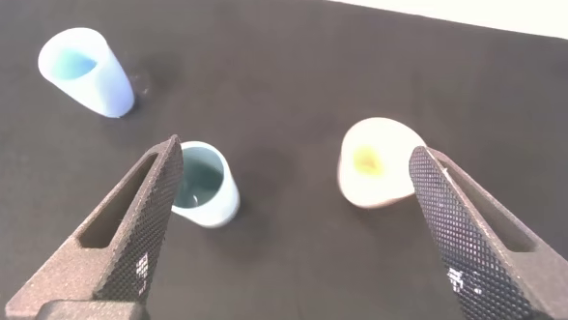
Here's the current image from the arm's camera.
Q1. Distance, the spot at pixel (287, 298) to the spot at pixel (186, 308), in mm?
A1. Looks like 116 millimetres.

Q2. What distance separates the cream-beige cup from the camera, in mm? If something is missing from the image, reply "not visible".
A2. Roughly 376 millimetres.

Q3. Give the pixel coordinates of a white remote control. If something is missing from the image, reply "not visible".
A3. not visible

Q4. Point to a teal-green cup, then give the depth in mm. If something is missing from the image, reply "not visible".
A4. (202, 186), 398 millimetres

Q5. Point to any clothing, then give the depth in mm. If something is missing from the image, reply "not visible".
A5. not visible

